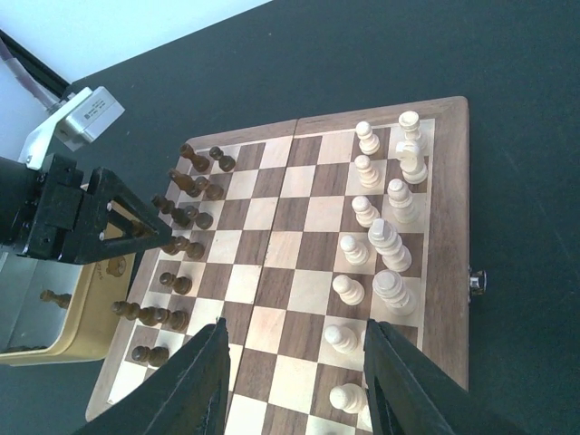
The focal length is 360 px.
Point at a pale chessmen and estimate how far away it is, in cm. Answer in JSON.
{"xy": [390, 285], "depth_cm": 18.1}
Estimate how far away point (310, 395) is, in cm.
22.1
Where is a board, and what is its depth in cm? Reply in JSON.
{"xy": [268, 266], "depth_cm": 27.6}
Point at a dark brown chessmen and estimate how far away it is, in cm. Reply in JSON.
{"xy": [227, 162], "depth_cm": 33.9}
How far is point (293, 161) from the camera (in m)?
0.31
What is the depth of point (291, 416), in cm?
22.0
